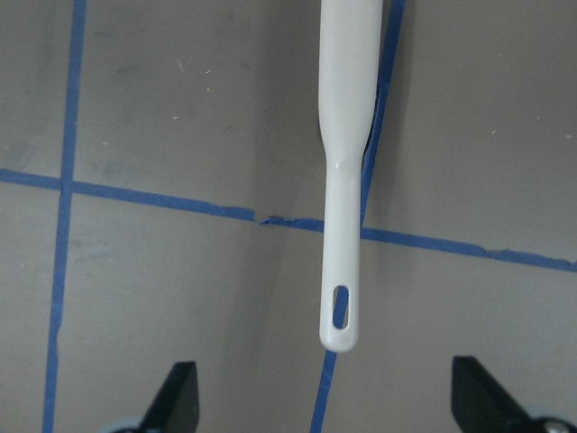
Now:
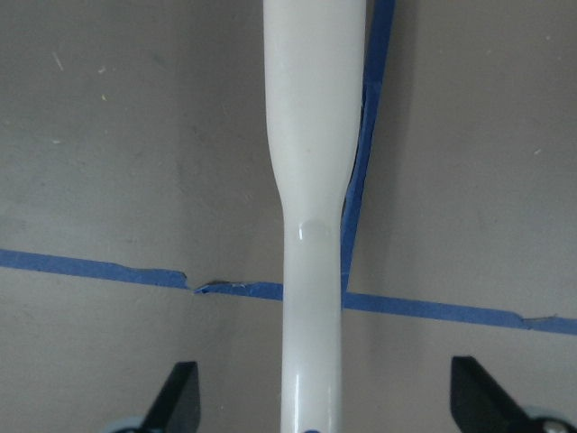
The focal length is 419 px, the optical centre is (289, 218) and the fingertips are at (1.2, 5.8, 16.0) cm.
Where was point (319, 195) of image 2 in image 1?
[349, 147]
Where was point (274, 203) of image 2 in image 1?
[315, 162]
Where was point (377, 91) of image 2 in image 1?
[386, 89]
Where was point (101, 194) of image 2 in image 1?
[202, 154]
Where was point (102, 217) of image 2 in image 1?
[201, 170]
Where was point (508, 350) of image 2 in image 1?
[475, 273]
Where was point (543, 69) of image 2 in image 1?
[497, 76]
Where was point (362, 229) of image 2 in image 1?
[374, 184]
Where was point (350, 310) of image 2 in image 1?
[364, 239]
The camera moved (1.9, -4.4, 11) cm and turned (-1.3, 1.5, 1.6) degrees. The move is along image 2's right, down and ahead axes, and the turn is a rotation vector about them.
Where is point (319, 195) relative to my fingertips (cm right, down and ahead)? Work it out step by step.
In image 1: (349, 147)
Lens distortion: small
Corrected for the turn = (349, 147) rotated by (1.3, -1.5, -1.6) degrees = (336, 136)
Shift in y = 136 − 195 = -59 px
Pixels from centre = 136 − 218 = -82 px
Depth = (focal length × move down − pixels from centre × move ahead) / shift = (419 × (-4.4) − (-82) × 11) / (-59) = (-1843.6 − (-902)) / (-59) = -941.6 / (-59) = 16.0 cm
Right of the camera = (x − centre x) × depth / focal length = (319 − 289) × 16.0 / 419 = 1.1 cm
Down from the camera = (y − centre y) × depth / focal length = (195 − 218) × 16.0 / 419 = -0.9 cm
Offset = (right, down, depth) − fingertips = (1.1, -0.9, 16.0) − (1.2, 5.8, 16.0) = (-0.1, -6.7, 0.0) cm
Between the fingers? no
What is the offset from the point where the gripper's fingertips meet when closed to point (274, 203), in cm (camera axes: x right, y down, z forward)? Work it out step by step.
In image 1: (315, 162)
Lens distortion: small
Corrected for the turn = (315, 162) rotated by (1.3, -1.5, -1.6) degrees = (302, 152)
Shift in y = 152 − 203 = -51 px
Pixels from centre = 152 − 218 = -66 px
Depth = (focal length × move down − pixels from centre × move ahead) / shift = (419 × (-4.4) − (-66) × 11) / (-51) = (-1843.6 − (-726)) / (-51) = -1117.6 / (-51) = 21.9 cm
Right of the camera = (x − centre x) × depth / focal length = (274 − 289) × 21.9 / 419 = -0.8 cm
Down from the camera = (y − centre y) × depth / focal length = (203 − 218) × 21.9 / 419 = -0.8 cm
Offset = (right, down, depth) − fingertips = (-0.8, -0.8, 21.9) − (1.2, 5.8, 16.0) = (-2.0, -6.6, 5.9) cm
Between the fingers? no
